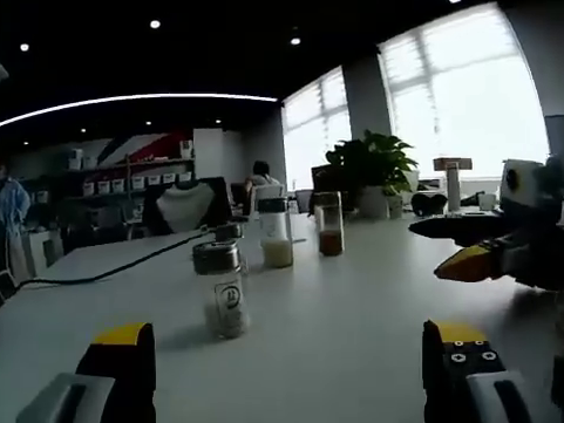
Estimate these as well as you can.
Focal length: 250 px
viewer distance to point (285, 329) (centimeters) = 21.6
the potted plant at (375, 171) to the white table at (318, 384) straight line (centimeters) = 90.9
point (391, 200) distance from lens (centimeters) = 89.7
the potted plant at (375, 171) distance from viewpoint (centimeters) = 92.7
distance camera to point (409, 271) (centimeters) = 32.4
